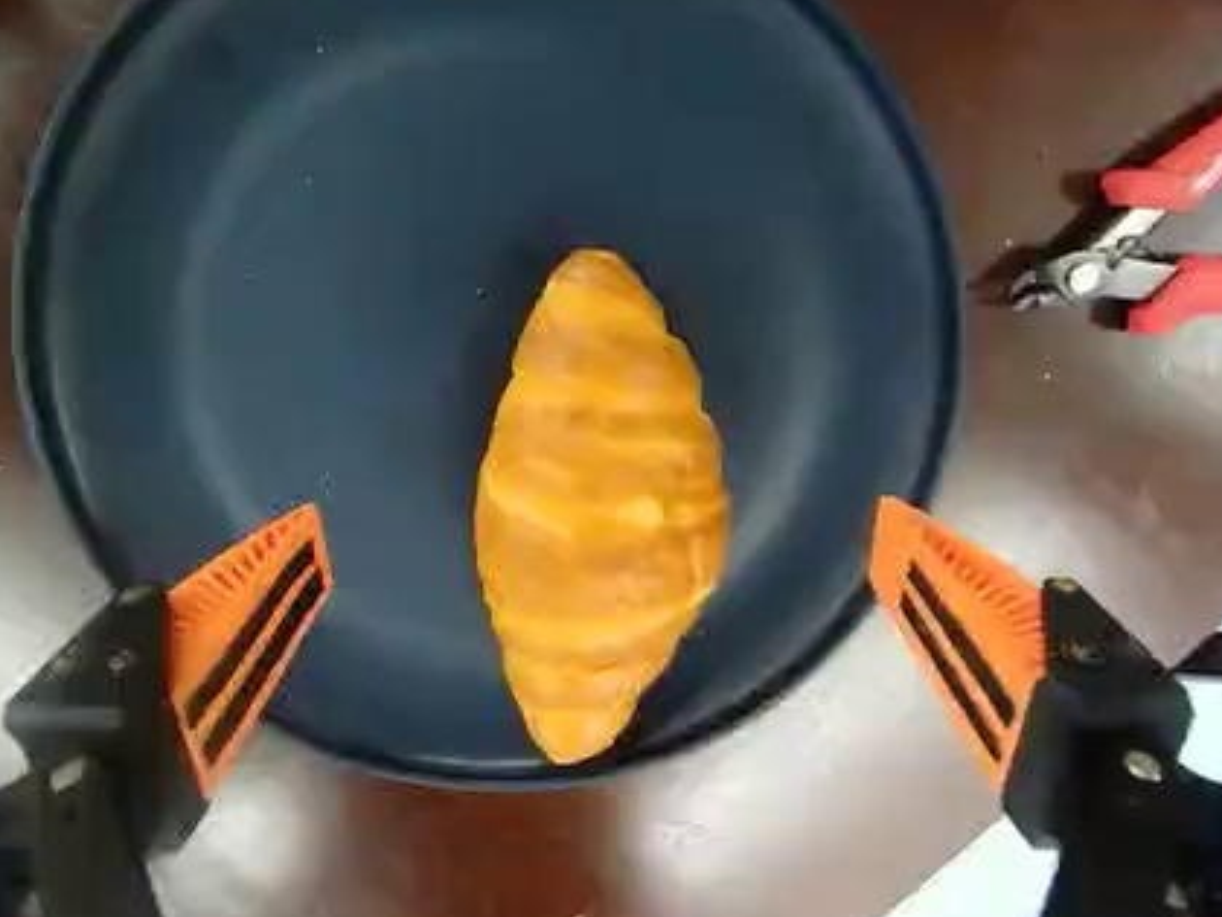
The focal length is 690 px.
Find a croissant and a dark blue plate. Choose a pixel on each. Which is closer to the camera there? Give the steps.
Croissant: at (600, 502), depth: about 16.6 cm
Dark blue plate: at (283, 213), depth: about 19.8 cm
Depths: 16.6 < 19.8
Closer to the camera: croissant
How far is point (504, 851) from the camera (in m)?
0.244
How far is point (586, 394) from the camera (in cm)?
16.9
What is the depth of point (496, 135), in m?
0.194
